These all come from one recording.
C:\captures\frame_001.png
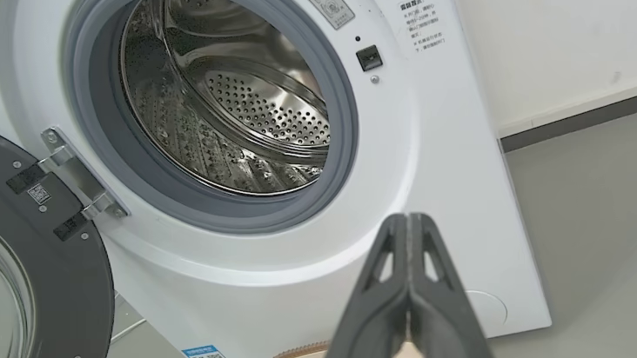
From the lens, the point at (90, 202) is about 61.6 centimeters away.
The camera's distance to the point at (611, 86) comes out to 90.3 centimeters.
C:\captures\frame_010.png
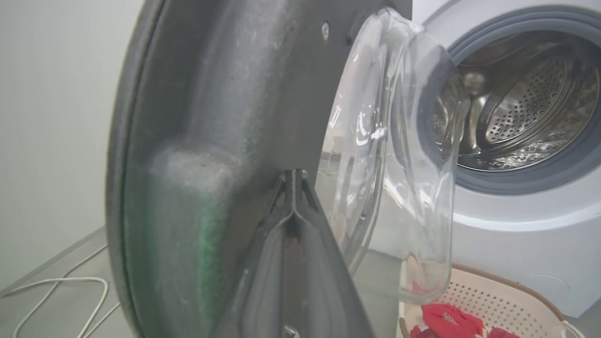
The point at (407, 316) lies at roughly 53.3 centimeters from the camera.
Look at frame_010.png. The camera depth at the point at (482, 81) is 69.2 centimeters.
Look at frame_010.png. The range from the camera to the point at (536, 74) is 62.2 centimeters.
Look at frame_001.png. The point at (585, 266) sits 65.8 centimeters from the camera.
